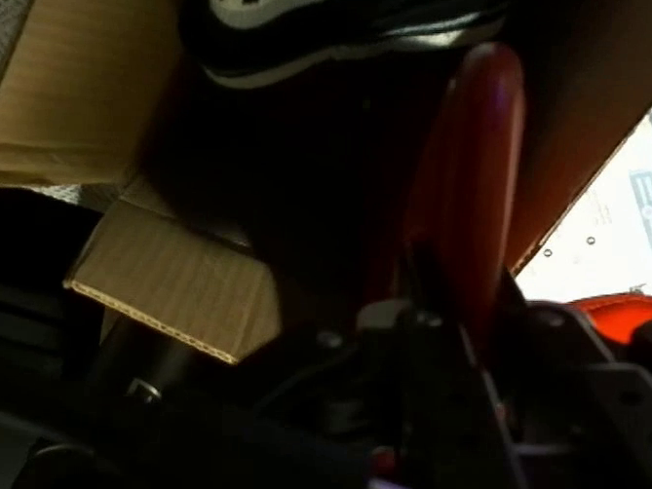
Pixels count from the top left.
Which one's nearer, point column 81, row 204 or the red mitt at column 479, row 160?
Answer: the red mitt at column 479, row 160
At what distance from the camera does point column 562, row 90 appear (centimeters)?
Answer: approx. 32.5 centimeters
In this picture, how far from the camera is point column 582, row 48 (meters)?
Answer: approx. 0.330 meters
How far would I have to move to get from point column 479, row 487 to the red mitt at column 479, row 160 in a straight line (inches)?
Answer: approx. 3.2 inches
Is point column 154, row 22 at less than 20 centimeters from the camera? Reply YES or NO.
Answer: NO
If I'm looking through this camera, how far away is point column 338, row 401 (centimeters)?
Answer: approx. 11.8 centimeters
